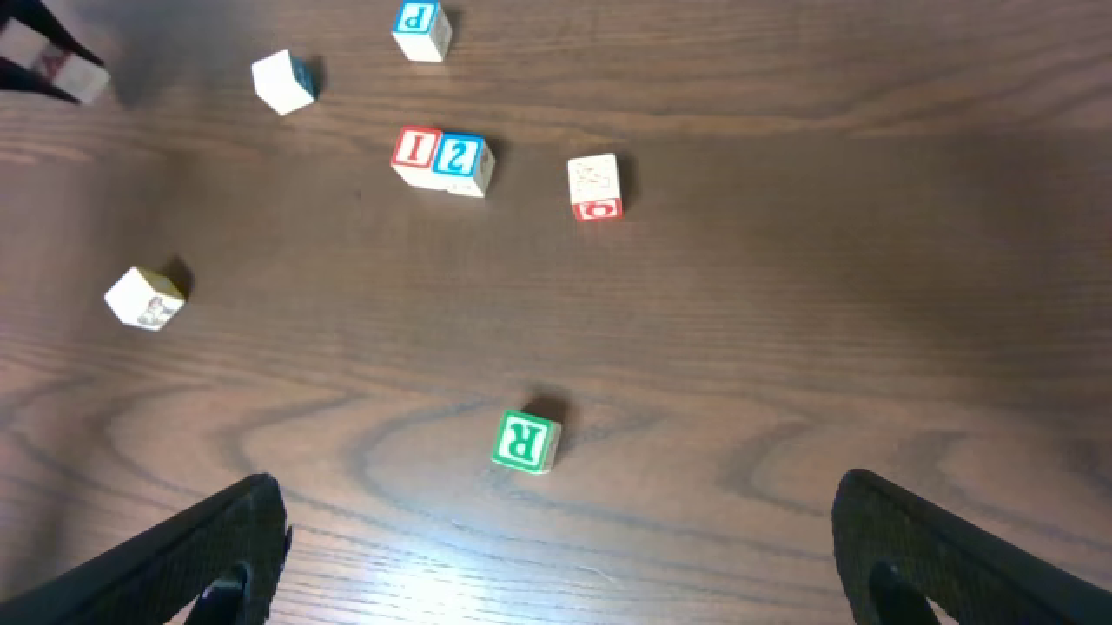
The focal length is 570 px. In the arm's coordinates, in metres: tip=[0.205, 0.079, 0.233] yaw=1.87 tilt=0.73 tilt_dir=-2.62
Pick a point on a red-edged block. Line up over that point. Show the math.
Red-edged block: pixel (419, 139)
Going straight down, the gripper lands at: (635, 485)
Gap right in the picture ≈ -0.133 m
Gap up in the picture ≈ 0.221 m
Picture right, in the arm's axes = (cos(yaw), sin(yaw)) = (cos(1.87), sin(1.87)) = (-0.295, 0.956)
Picture up, in the arm's axes = (-sin(yaw), cos(yaw)) = (-0.956, -0.295)
Move = gap right · picture right + gap up · picture up = -0.133 · (-0.295, 0.956) + 0.221 · (-0.956, -0.295) = (-0.172, -0.192) m
New position = tip + move = (0.205, 0.079) + (-0.172, -0.192) = (0.033, -0.113) m
Distance to move = √((-0.172)² + (-0.192)²) = 0.258 m
Lined up already (within 0.02 m)? 0.258 ≥ 0.02, so no
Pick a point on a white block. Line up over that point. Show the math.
White block: pixel (145, 297)
Going straight down, the gripper lands at: (635, 485)
Gap right in the picture ≈ -0.332 m
Gap up in the picture ≈ 0.122 m
Picture right, in the arm's axes = (cos(yaw), sin(yaw)) = (cos(1.87), sin(1.87)) = (-0.295, 0.956)
Picture up, in the arm's axes = (-sin(yaw), cos(yaw)) = (-0.956, -0.295)
Move = gap right · picture right + gap up · picture up = -0.332 · (-0.295, 0.956) + 0.122 · (-0.956, -0.295) = (-0.019, -0.353) m
New position = tip + move = (0.205, 0.079) + (-0.019, -0.353) = (0.186, -0.274) m
Distance to move = √((-0.019)² + (-0.353)²) = 0.354 m
Lined up already (within 0.02 m)? 0.354 ≥ 0.02, so no
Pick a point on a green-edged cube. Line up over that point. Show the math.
Green-edged cube: pixel (527, 441)
Going straight down, the gripper lands at: (635, 485)
Gap right in the picture ≈ -0.057 m
Gap up in the picture ≈ 0.024 m
Picture right, in the arm's axes = (cos(yaw), sin(yaw)) = (cos(1.87), sin(1.87)) = (-0.295, 0.956)
Picture up, in the arm's axes = (-sin(yaw), cos(yaw)) = (-0.956, -0.295)
Move = gap right · picture right + gap up · picture up = -0.057 · (-0.295, 0.956) + 0.024 · (-0.956, -0.295) = (-0.006, -0.062) m
New position = tip + move = (0.205, 0.079) + (-0.006, -0.062) = (0.199, 0.017) m
Distance to move = √((-0.006)² + (-0.062)²) = 0.062 m
Lined up already (within 0.02 m)? 0.062 ≥ 0.02, so no
